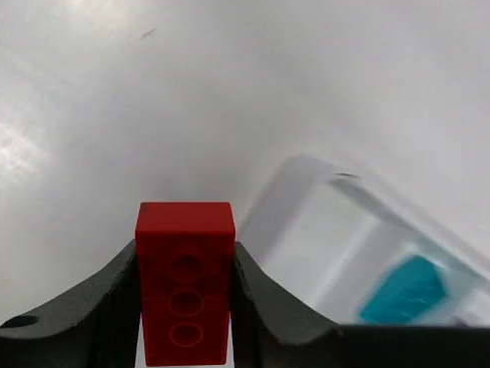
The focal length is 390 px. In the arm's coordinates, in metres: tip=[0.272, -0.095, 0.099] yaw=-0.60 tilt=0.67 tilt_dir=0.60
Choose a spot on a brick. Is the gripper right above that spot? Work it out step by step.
Brick: at (185, 283)
Where the gripper would land: (187, 247)
Offset right in the picture ≈ -0.005 m
Offset up in the picture ≈ -0.006 m
Picture right, in the arm's axes = (cos(yaw), sin(yaw)) = (cos(-0.60), sin(-0.60)) = (0.825, -0.565)
Picture up, in the arm's axes = (-sin(yaw), cos(yaw)) = (0.565, 0.825)
Move = offset right × picture right + offset up × picture up = -0.005 × (0.825, -0.565) + (-0.006) × (0.565, 0.825) = (-0.008, -0.002) m
Goal = tip + move = (0.272, -0.095) + (-0.008, -0.002) = (0.264, -0.097) m
Length of the move = √((-0.008)² + (-0.002)²) = 0.008 m
Lined up (within 0.02 m)? 0.008 < 0.02, so yes
